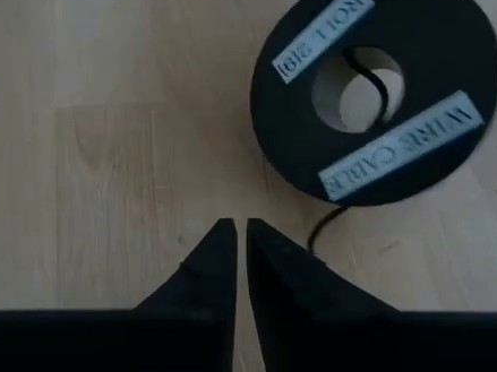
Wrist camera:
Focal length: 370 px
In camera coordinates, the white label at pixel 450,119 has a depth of 10.2 cm.
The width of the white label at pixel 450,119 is 1.0 cm.
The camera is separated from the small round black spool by 10.5 cm.
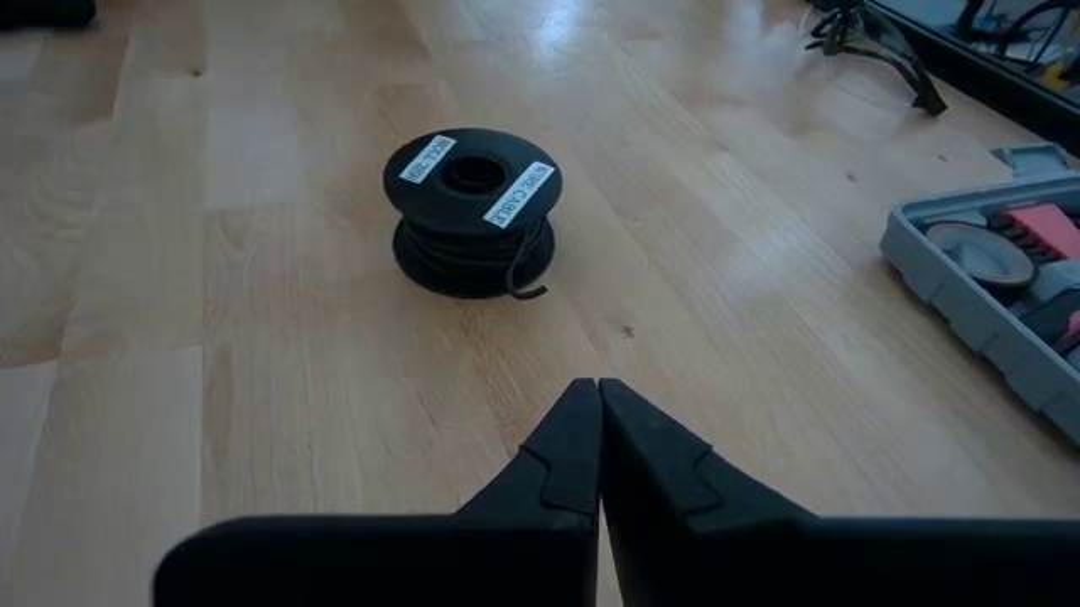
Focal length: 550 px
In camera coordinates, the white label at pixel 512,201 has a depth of 20.0 cm.
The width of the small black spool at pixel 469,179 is 5.1 cm.
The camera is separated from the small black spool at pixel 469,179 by 21.5 cm.
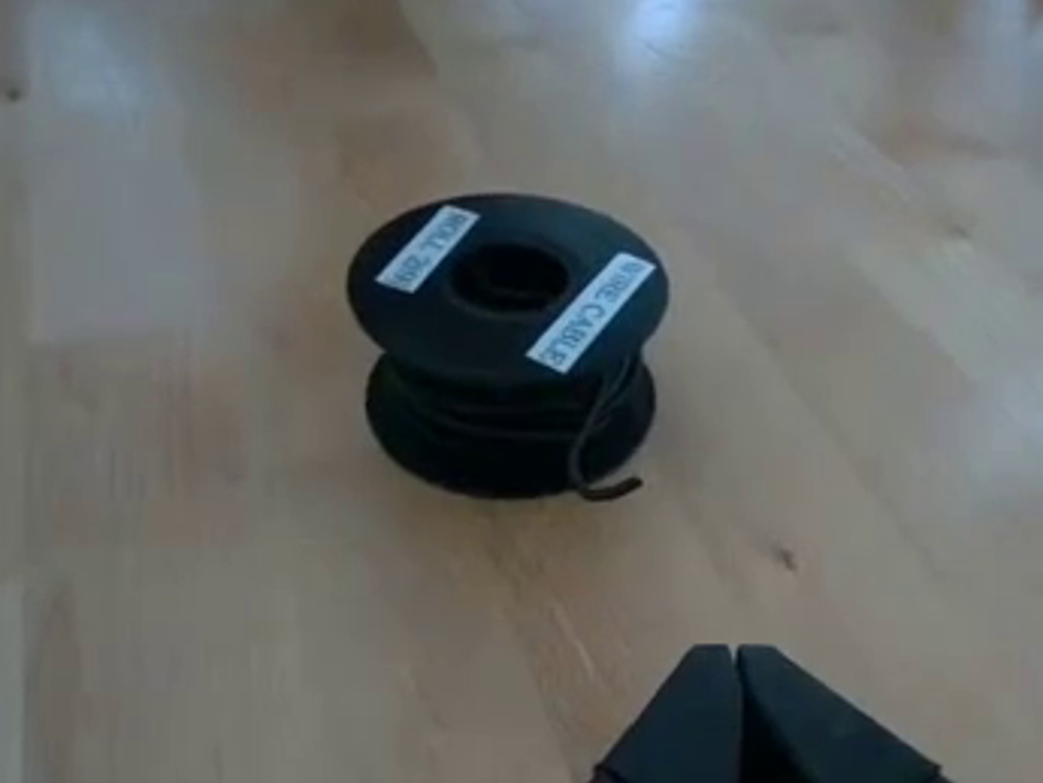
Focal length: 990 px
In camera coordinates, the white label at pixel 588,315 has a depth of 20.3 cm.
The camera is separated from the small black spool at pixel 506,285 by 21.5 cm.
